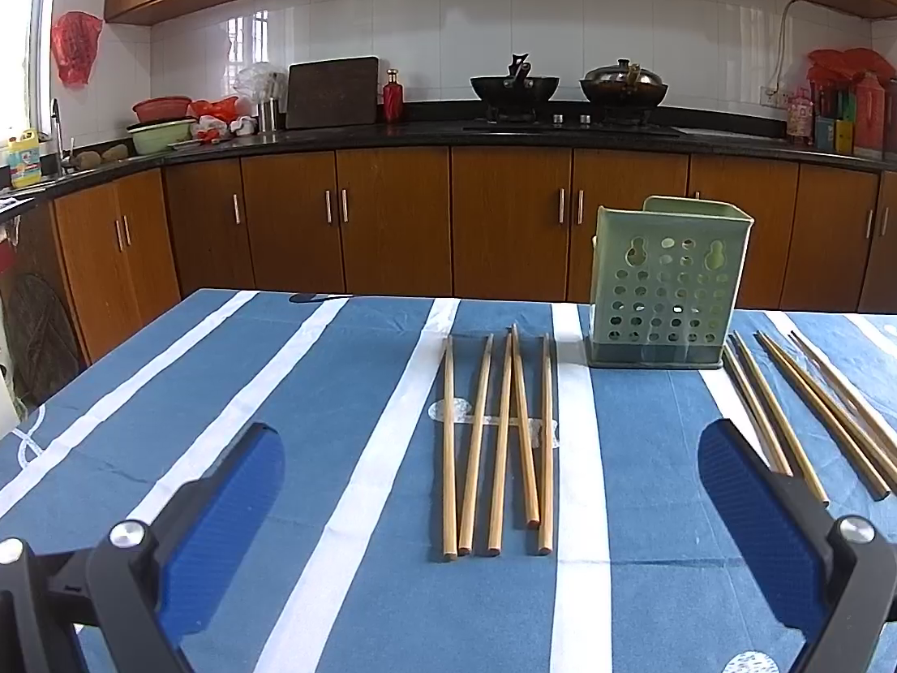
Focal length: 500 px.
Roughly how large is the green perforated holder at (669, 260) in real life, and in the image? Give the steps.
Physical span ≈ 15.6 cm
Opposite edges: (665, 367), (675, 197)
Span in pixels = sqrt((675 - 665)^2 + (367 - 197)^2) = 170 px
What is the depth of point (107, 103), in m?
1.730
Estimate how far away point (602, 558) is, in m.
0.238
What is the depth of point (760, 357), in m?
0.447
